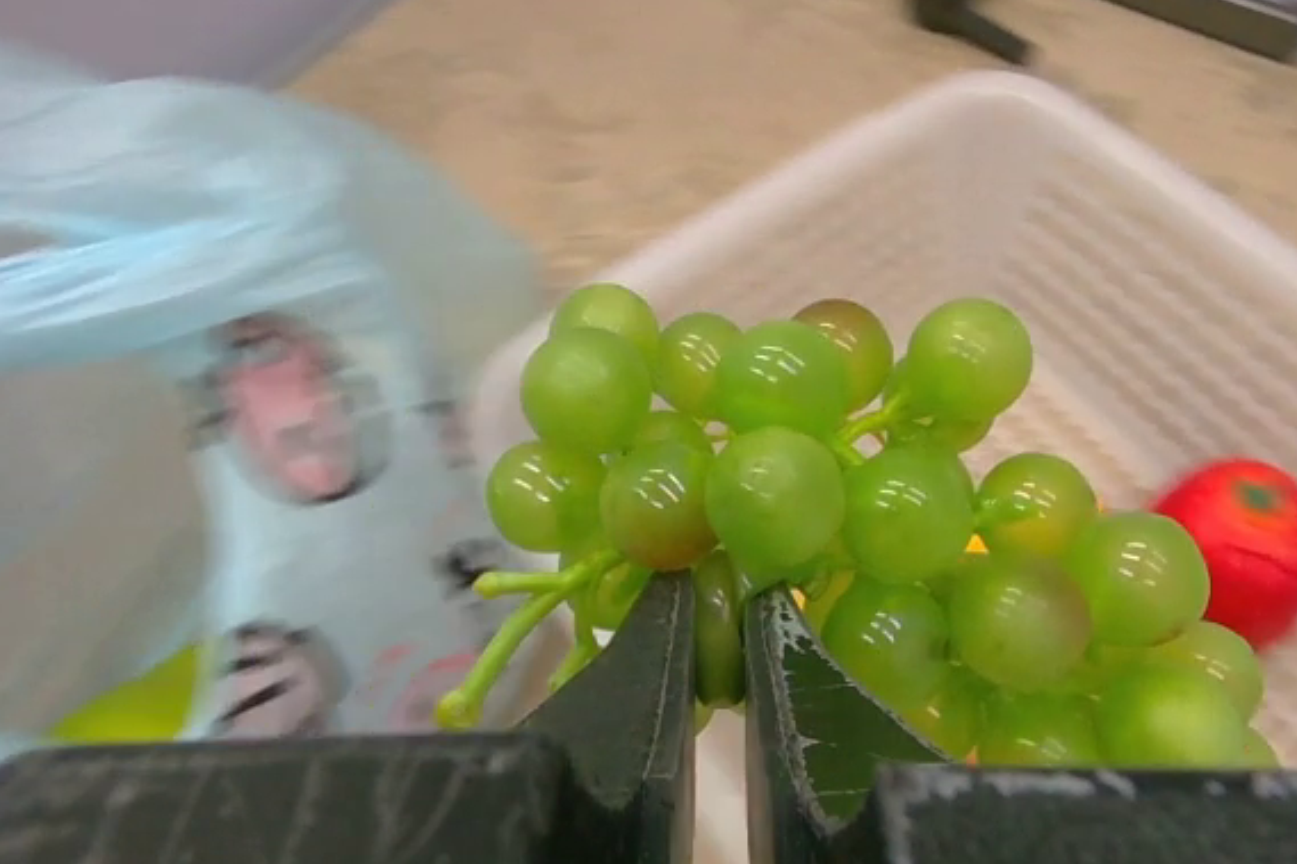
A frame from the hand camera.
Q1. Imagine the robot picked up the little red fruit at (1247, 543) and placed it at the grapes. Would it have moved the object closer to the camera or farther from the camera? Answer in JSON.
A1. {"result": "closer"}

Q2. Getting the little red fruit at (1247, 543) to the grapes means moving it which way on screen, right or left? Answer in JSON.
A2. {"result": "left"}

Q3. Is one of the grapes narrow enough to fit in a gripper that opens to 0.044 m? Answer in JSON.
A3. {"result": true}

